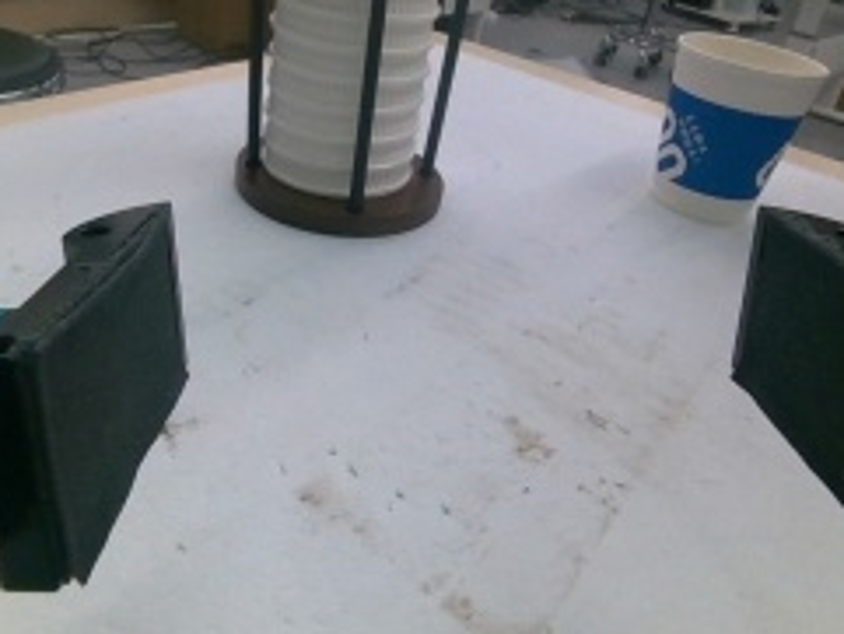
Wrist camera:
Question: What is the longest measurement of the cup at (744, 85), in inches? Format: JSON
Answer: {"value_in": 4.2}

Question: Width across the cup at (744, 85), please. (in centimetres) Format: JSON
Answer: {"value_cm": 6.3}

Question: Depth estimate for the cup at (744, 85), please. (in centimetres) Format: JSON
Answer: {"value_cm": 38.8}

